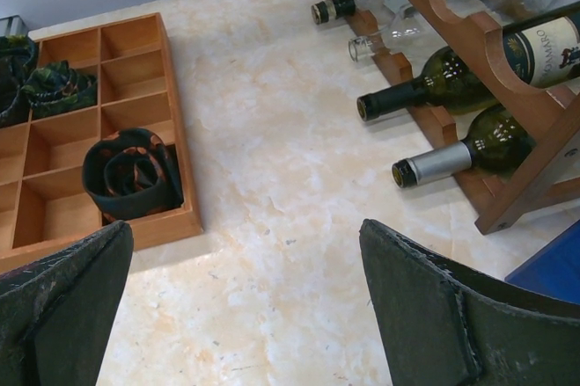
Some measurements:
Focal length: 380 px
For the green wine bottle near (562,42) and the wine rack near (565,118), which is closer to the gripper's fingertips? wine rack
Reply with right or left: which side of the green wine bottle near (562,42) is the wooden compartment tray near (34,156) on in the image? left
Destination is the wine rack near (565,118). Moving the wooden compartment tray near (34,156) there: closer to the camera or farther from the camera? closer
Given the wooden compartment tray near (34,156), is the green wine bottle near (562,42) down or up from it in the picture? up
